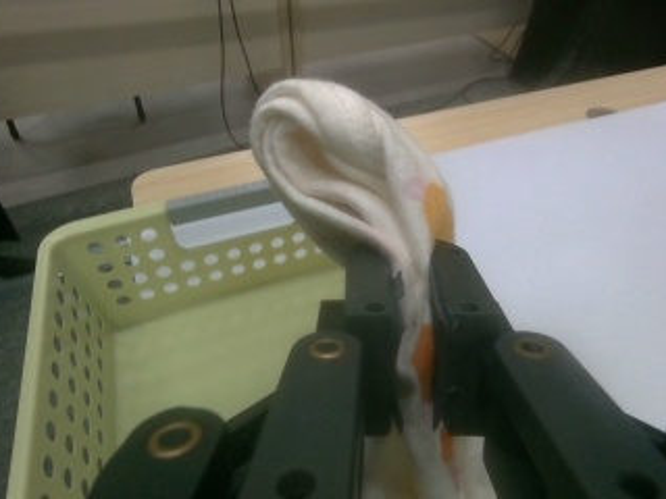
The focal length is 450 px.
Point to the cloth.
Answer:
[417,458]

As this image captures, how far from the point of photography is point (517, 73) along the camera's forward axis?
63.73 inches

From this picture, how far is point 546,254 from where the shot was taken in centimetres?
35.3

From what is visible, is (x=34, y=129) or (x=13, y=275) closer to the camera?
(x=13, y=275)

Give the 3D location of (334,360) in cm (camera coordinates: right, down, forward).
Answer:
(0.0, 1.7, 6.9)

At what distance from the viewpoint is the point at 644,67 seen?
119.7cm

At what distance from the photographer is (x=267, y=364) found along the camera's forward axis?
291 mm

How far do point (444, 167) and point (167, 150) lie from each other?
128.8cm

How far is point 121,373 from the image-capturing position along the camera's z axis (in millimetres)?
287

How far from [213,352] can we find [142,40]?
1174mm

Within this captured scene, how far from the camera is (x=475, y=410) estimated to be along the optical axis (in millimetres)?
80

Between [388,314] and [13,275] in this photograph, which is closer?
[388,314]

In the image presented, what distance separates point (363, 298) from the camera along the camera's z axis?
0.274 feet

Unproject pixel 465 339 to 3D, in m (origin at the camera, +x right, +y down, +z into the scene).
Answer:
(0.023, 0.016, 0.076)

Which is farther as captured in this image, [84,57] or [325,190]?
[84,57]

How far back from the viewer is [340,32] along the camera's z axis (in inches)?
57.05

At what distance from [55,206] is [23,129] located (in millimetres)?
447

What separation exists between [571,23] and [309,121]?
5.294 feet
